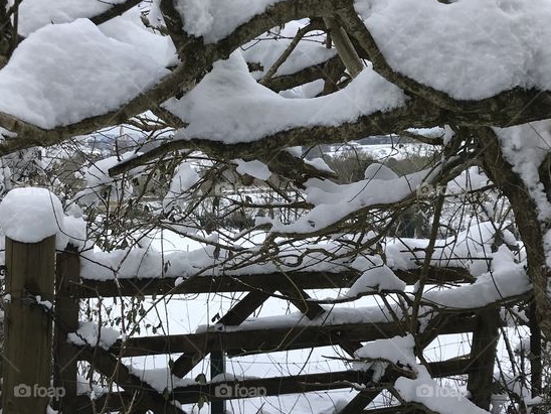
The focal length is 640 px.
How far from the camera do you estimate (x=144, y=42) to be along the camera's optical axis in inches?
80.2

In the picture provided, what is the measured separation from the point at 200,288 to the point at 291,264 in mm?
538

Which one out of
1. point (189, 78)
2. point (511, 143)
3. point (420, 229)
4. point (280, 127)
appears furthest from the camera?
point (420, 229)

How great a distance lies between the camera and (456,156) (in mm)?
2998

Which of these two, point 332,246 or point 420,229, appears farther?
point 420,229

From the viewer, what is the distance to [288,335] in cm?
357

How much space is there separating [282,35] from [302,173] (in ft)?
3.33

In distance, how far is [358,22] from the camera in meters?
1.89

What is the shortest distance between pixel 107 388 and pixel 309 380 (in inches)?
47.1

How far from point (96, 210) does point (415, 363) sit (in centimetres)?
234

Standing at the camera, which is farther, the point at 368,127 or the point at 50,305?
the point at 50,305

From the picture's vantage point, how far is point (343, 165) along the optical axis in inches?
181

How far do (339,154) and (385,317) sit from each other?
4.71ft

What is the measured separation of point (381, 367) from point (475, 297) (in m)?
0.63

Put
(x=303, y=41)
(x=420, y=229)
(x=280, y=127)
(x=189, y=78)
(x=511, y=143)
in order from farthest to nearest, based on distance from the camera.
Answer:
(x=420, y=229), (x=303, y=41), (x=511, y=143), (x=280, y=127), (x=189, y=78)

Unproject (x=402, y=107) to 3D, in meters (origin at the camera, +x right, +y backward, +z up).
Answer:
(0.39, -2.07, 0.31)

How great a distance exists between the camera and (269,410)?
4.09 meters

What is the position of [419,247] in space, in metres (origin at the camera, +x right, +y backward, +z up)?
(0.90, -4.08, -0.26)

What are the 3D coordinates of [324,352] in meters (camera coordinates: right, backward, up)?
(0.44, -5.79, -1.32)

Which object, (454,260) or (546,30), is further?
(454,260)

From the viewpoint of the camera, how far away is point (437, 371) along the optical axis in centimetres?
398

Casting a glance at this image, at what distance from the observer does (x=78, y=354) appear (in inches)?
131

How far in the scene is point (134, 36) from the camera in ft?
6.90
